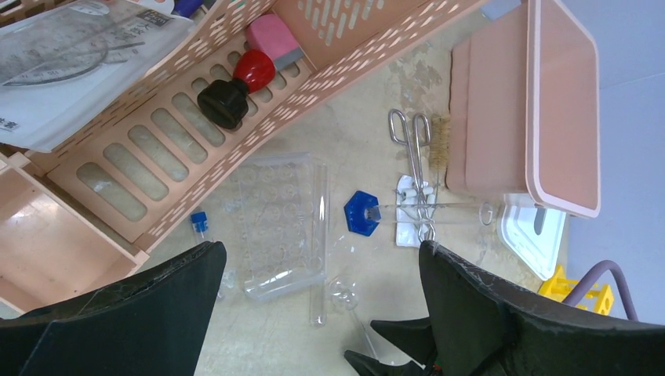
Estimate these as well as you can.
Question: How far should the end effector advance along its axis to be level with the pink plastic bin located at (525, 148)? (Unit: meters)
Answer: 0.229 meters

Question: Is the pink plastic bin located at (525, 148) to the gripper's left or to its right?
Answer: right

